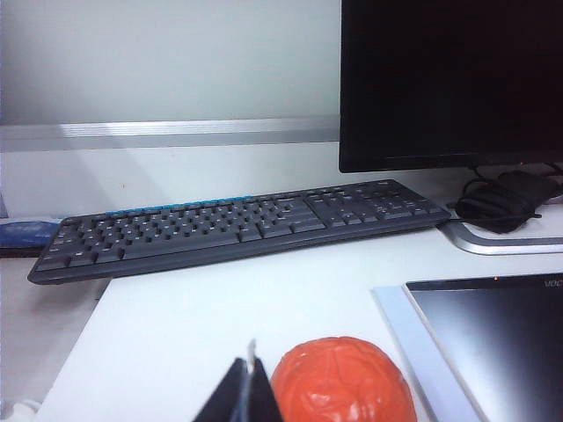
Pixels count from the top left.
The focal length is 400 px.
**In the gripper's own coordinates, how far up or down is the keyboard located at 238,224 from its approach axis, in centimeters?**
14.6 down

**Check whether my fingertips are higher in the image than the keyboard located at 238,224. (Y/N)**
N

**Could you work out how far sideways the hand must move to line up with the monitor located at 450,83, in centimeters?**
16.4 to the right

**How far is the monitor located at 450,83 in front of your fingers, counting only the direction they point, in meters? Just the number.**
0.340

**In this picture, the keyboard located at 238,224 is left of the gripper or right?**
left

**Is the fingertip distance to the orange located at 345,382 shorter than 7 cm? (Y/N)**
N

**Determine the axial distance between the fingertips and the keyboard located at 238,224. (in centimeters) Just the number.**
31.3

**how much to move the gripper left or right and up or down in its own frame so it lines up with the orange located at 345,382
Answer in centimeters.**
3.5 to the right and 7.9 down

